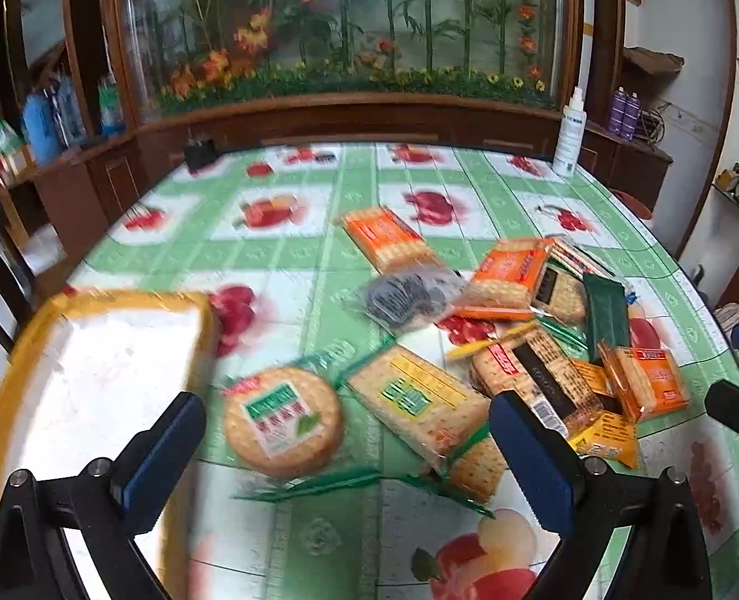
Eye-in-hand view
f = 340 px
does the surface at column 257, row 306 sit further than 20 centimeters away from the lens
Yes or no? yes
does the surface at column 601, row 360 sit further than 40 centimeters away from the lens
Yes or no? no
does the surface at column 506, row 409 sit further than 5 centimeters away from the lens
Yes or no? yes
does the surface at column 193, row 59 sit further than 40 centimeters away from the lens
Yes or no? yes
does the surface at column 629, row 190 sit further than 50 centimeters away from the lens
Yes or no? yes
does the surface at column 344, row 409 sit further than 40 centimeters away from the lens
Yes or no? no
What's the depth of the surface at column 546, row 193 in this frame? Use a full sentence. From the viewpoint of this photo, the surface at column 546, row 193 is 49.7 centimeters away.
Straight-line distance, the surface at column 506, row 409 to the surface at column 546, row 193? Use a full sentence. The surface at column 506, row 409 and the surface at column 546, row 193 sit about 52.1 centimeters from each other.
